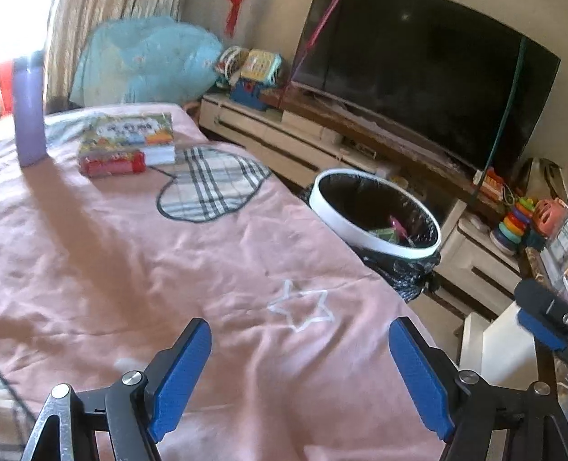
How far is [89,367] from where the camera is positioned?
155 millimetres

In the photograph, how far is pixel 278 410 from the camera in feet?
0.501

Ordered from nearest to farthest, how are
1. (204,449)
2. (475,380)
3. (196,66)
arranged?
(475,380)
(204,449)
(196,66)

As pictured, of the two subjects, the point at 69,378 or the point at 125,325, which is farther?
the point at 125,325

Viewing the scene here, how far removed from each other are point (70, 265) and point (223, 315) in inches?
6.38

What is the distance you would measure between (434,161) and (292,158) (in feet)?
2.260

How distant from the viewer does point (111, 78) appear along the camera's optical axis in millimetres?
1241

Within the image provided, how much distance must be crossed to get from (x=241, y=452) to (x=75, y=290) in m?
0.191

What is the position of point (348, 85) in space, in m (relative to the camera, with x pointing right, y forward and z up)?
(0.316, 1.299, 0.746)

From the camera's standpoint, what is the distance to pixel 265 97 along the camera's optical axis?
1369mm

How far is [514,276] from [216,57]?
201.1cm

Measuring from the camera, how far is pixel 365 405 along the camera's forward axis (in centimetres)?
16.1

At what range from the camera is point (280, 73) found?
4.849 ft

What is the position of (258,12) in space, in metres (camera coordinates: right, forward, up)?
(-0.176, 1.374, 1.346)

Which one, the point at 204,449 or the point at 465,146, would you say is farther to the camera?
the point at 465,146

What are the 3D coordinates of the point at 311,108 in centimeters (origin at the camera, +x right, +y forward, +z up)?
(12.1, 125.3, 57.5)

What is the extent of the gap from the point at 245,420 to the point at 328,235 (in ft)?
0.747

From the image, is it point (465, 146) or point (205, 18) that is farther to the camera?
point (205, 18)

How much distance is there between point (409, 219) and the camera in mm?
467

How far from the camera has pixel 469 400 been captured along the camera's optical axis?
2.15 inches

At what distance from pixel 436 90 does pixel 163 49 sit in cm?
152.6

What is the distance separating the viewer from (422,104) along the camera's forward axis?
3.719 ft

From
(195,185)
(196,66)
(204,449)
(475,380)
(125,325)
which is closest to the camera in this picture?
(475,380)
